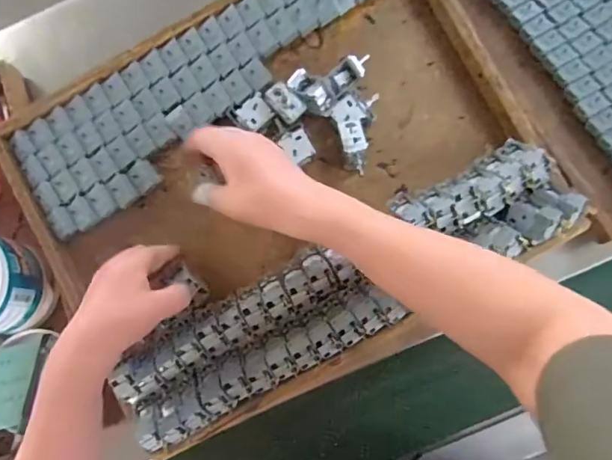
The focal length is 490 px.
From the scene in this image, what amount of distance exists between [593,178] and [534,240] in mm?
171

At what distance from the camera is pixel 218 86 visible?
533mm

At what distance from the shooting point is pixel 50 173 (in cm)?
52.7

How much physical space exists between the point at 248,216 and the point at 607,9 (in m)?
0.52

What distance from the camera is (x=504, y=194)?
0.48 metres

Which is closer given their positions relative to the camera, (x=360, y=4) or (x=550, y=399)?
(x=550, y=399)

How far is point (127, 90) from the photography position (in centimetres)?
53.6

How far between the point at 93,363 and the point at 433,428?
40.6 cm

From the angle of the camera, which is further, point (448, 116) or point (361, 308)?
point (448, 116)

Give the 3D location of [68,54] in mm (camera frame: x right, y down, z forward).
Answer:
(-343, -250, 725)

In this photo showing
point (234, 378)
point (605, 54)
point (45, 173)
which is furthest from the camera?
point (605, 54)

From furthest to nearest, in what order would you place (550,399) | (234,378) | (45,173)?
(45,173)
(234,378)
(550,399)

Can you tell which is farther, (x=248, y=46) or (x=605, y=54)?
(x=605, y=54)

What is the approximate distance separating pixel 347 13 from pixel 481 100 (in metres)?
0.17

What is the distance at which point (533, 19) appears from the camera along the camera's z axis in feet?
2.06

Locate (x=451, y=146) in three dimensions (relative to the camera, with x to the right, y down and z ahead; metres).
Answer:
(0.156, -0.087, 0.546)

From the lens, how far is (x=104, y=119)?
1.752 feet

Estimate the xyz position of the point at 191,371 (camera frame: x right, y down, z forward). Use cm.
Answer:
(-11.4, 14.1, 47.5)

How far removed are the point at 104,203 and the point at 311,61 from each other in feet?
0.88

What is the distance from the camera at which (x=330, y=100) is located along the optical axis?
1.699 ft

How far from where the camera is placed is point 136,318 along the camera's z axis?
0.42 meters

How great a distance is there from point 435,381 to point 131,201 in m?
0.41

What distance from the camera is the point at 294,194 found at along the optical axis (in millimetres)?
420
